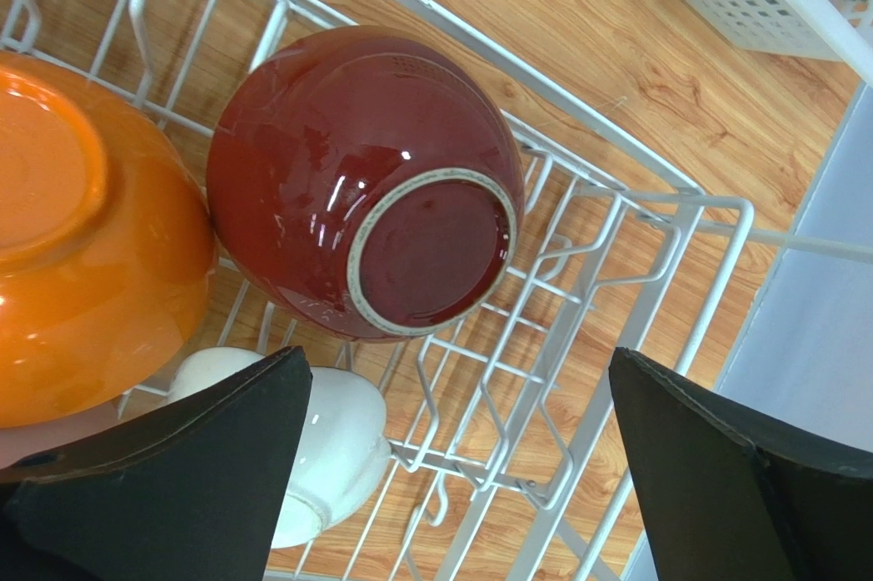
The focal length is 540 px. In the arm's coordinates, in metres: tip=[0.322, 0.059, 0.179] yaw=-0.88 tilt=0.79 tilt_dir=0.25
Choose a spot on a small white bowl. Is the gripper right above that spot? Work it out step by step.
Small white bowl: at (341, 454)
Where the gripper would land: (421, 332)
Gap right in the picture ≈ -0.026 m
Gap up in the picture ≈ -0.047 m
Picture right, in the arm's axes = (cos(yaw), sin(yaw)) = (cos(-0.88), sin(-0.88)) = (0.637, -0.771)
Picture up, in the arm's axes = (-sin(yaw), cos(yaw)) = (0.771, 0.637)
Move = gap right × picture right + gap up × picture up = -0.026 × (0.637, -0.771) + (-0.047) × (0.771, 0.637) = (-0.053, -0.010) m
Target = tip + move = (0.322, 0.059) + (-0.053, -0.010) = (0.269, 0.049) m
Distance to move = √((-0.053)² + (-0.010)²) = 0.054 m
Lined up (within 0.02 m)? 0.054 ≥ 0.02, so no
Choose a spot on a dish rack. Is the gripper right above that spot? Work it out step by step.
Dish rack: at (664, 217)
Where the gripper would land: (421, 332)
Gap right in the picture ≈ 0.135 m
Gap up in the picture ≈ 0.035 m
Picture right, in the arm's axes = (cos(yaw), sin(yaw)) = (cos(-0.88), sin(-0.88)) = (0.637, -0.771)
Picture up, in the arm's axes = (-sin(yaw), cos(yaw)) = (0.771, 0.637)
Move = gap right × picture right + gap up × picture up = 0.135 × (0.637, -0.771) + 0.035 × (0.771, 0.637) = (0.113, -0.082) m
Target = tip + move = (0.322, 0.059) + (0.113, -0.082) = (0.435, -0.023) m
Distance to move = √(0.113² + (-0.082)²) = 0.140 m
Lined up (within 0.02 m)? 0.140 ≥ 0.02, so no
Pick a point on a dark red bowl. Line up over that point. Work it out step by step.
Dark red bowl: at (367, 194)
Where the gripper would land: (421, 332)
Gap right in the picture ≈ -0.019 m
Gap up in the picture ≈ 0.046 m
Picture right, in the arm's axes = (cos(yaw), sin(yaw)) = (cos(-0.88), sin(-0.88)) = (0.637, -0.771)
Picture up, in the arm's axes = (-sin(yaw), cos(yaw)) = (0.771, 0.637)
Move = gap right × picture right + gap up × picture up = -0.019 × (0.637, -0.771) + 0.046 × (0.771, 0.637) = (0.023, 0.044) m
Target = tip + move = (0.322, 0.059) + (0.023, 0.044) = (0.345, 0.103) m
Distance to move = √(0.023² + 0.044²) = 0.050 m
Lined up before moving (within 0.02 m)? 0.050 ≥ 0.02, so no
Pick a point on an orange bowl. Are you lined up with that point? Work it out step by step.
Orange bowl: at (75, 240)
Where the gripper would land: (421, 332)
Gap right in the picture ≈ -0.094 m
Gap up in the picture ≈ 0.035 m
Picture right, in the arm's axes = (cos(yaw), sin(yaw)) = (cos(-0.88), sin(-0.88)) = (0.637, -0.771)
Picture up, in the arm's axes = (-sin(yaw), cos(yaw)) = (0.771, 0.637)
Move = gap right × picture right + gap up × picture up = -0.094 × (0.637, -0.771) + 0.035 × (0.771, 0.637) = (-0.033, 0.095) m
Target = tip + move = (0.322, 0.059) + (-0.033, 0.095) = (0.289, 0.154) m
Distance to move = √((-0.033)² + 0.095²) = 0.101 m
Lined up (within 0.02 m)? 0.101 ≥ 0.02, so no
